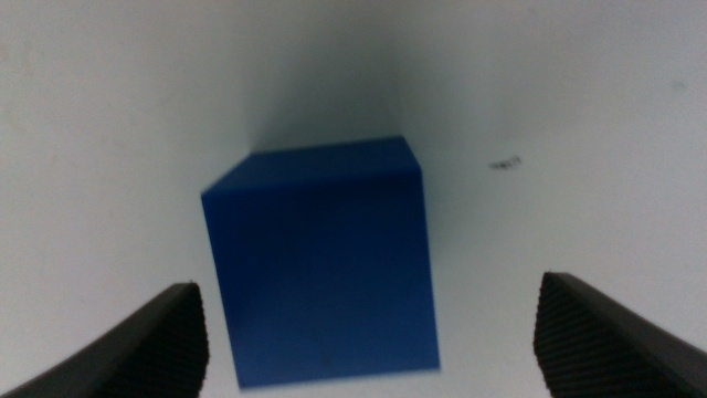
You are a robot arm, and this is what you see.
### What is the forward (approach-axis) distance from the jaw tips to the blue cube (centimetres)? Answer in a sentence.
In the pointing direction, the distance still to close between the jaws and the blue cube is 0.9 centimeters.

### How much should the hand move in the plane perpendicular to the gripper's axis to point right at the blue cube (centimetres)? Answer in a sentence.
To line the gripper up with the blue cube, it should move 1.3 centimeters left and 1.4 centimeters up.

